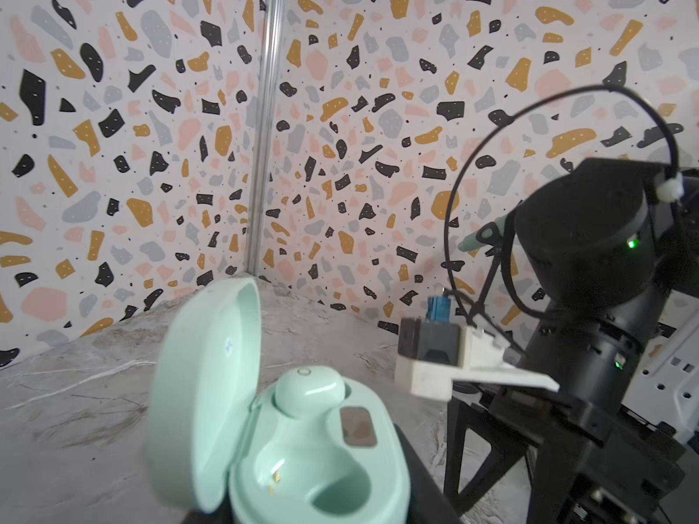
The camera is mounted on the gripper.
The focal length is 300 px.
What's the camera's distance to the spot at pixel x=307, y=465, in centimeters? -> ~6.7 centimeters.
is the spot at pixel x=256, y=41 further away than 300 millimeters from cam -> Yep.
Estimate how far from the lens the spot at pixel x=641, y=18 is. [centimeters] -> ~56.3 centimeters.
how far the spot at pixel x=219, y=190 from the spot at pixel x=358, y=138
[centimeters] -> ~36.2 centimeters.
